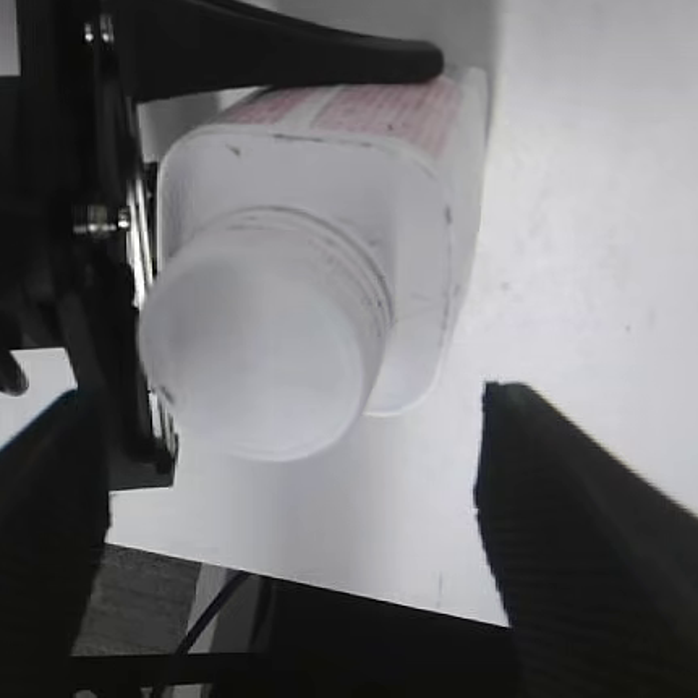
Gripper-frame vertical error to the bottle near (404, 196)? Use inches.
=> 1.2 inches up.
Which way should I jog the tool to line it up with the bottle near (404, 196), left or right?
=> Right.
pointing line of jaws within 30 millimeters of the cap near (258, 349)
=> Yes.
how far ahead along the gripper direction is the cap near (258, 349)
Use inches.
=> 0.2 inches.
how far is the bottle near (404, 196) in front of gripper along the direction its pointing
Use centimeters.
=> 2.7 centimeters.
